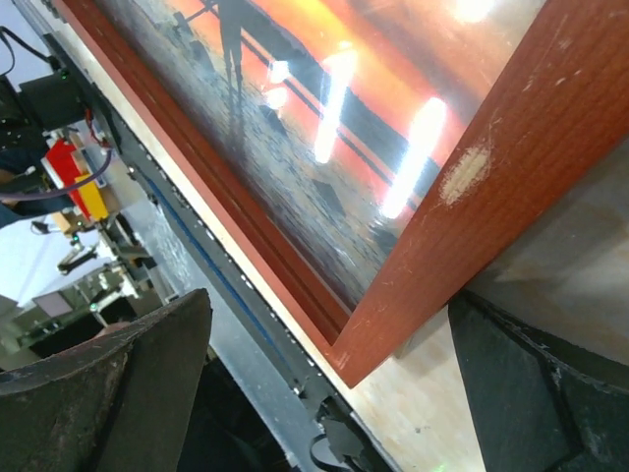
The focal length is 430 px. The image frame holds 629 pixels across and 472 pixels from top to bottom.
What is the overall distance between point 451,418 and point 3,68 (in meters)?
0.947

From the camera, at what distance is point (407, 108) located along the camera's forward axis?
120 mm

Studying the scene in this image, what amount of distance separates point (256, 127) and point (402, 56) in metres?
0.109

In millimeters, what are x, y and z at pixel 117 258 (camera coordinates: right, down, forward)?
(-1517, 171, 3376)

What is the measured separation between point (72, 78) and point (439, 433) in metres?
0.593

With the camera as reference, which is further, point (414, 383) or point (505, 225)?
point (414, 383)

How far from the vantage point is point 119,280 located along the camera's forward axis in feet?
12.100

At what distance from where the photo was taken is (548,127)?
0.243 ft

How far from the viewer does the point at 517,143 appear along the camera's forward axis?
80mm

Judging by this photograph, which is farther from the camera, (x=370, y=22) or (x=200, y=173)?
(x=200, y=173)

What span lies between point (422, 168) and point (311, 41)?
0.185 feet

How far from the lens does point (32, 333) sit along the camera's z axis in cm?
488.6

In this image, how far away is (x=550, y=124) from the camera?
0.073 meters

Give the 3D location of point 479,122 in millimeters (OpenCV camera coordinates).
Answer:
(33, -23, 84)

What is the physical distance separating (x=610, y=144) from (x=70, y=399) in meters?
0.101

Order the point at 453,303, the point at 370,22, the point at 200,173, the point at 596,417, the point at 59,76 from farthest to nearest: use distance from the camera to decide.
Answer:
the point at 59,76 → the point at 200,173 → the point at 453,303 → the point at 370,22 → the point at 596,417

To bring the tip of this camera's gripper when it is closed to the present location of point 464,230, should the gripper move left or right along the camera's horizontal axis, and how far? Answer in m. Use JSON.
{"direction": "right", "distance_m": 0.032}

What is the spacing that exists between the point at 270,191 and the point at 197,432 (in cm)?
91.3

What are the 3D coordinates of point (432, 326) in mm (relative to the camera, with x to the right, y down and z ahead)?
(48, 37, 170)

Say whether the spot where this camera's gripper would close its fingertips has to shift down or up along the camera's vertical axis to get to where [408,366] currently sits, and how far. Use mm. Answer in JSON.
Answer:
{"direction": "down", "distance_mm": 44}

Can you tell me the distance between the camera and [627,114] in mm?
64

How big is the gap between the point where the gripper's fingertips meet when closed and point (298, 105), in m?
0.076

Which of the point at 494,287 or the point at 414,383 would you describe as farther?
the point at 414,383

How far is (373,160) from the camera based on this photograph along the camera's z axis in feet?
0.476

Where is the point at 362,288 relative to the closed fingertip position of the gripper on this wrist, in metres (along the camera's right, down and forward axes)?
(0.017, 0.003, 0.052)

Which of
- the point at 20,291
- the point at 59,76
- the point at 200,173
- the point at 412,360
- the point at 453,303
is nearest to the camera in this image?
the point at 453,303

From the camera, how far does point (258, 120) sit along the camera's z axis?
20.2 centimetres
